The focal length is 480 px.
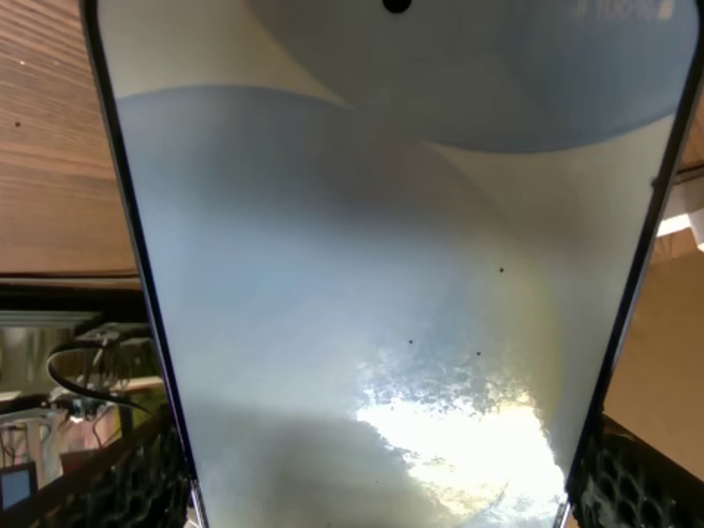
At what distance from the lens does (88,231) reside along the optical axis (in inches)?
11.05

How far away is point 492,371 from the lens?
7.6cm

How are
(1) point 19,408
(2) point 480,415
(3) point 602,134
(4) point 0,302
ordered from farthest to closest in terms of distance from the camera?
(1) point 19,408, (4) point 0,302, (2) point 480,415, (3) point 602,134

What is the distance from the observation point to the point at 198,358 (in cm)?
8.1

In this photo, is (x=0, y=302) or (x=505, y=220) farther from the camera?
(x=0, y=302)

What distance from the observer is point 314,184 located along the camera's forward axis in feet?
0.21

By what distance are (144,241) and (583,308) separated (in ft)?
0.22

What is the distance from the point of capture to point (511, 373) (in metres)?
0.08

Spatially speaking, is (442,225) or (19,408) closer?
(442,225)

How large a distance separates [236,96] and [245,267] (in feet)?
0.08

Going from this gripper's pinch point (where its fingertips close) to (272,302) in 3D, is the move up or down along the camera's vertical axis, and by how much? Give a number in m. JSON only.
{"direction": "up", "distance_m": 0.028}

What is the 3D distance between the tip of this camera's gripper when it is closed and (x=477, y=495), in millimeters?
21

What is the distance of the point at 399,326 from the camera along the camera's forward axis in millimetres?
74

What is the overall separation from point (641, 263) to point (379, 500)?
0.213 feet

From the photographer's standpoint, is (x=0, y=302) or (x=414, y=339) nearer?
(x=414, y=339)

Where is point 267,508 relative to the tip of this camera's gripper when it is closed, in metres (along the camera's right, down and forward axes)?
(-0.024, 0.015, 0.002)

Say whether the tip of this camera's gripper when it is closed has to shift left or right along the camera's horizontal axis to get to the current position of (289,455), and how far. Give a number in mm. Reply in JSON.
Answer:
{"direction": "left", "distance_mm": 19}

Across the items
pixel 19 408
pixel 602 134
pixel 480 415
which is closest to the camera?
pixel 602 134

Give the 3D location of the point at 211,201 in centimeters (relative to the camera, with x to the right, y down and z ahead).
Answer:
(-1.9, -0.9, 6.8)

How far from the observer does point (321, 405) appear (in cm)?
8.3

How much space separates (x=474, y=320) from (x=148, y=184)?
0.05m

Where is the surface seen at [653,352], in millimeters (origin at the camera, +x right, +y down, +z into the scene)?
(459, 135, 684)

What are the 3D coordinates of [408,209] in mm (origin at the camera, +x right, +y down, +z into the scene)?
(8, -8, 66)

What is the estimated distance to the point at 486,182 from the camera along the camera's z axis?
0.06 meters

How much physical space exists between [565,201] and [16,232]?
0.963ft

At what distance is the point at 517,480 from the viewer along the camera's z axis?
0.283 feet
